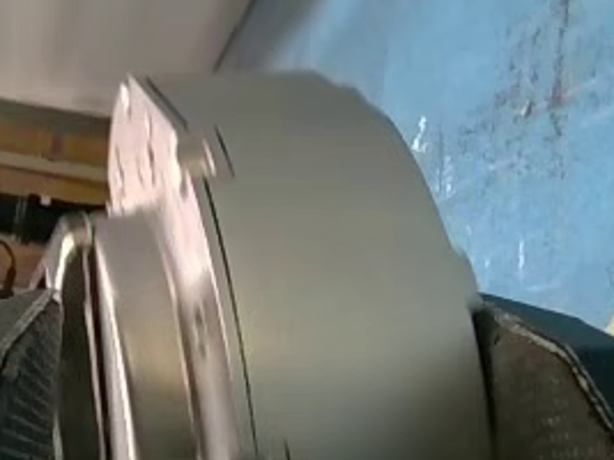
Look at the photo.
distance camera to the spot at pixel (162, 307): 9.8 centimeters
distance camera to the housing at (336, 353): 8.6 centimeters
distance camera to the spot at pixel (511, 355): 8.6 centimeters
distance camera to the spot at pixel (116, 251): 10.3 centimeters
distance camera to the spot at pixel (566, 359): 7.9 centimeters
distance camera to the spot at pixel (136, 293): 9.8 centimeters
